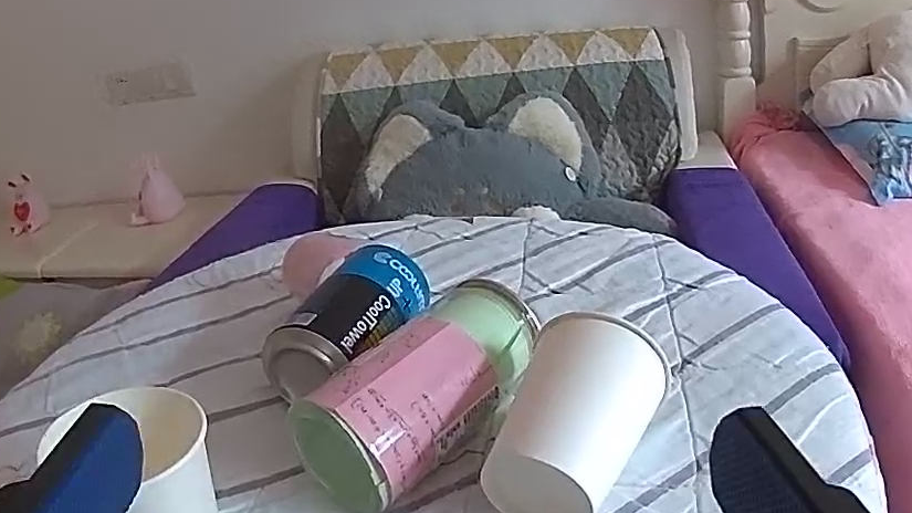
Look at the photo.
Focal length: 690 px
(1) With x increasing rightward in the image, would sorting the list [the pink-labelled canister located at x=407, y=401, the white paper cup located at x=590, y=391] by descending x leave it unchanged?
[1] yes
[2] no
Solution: 2
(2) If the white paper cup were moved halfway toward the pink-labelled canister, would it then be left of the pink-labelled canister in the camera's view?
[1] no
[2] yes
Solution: 1
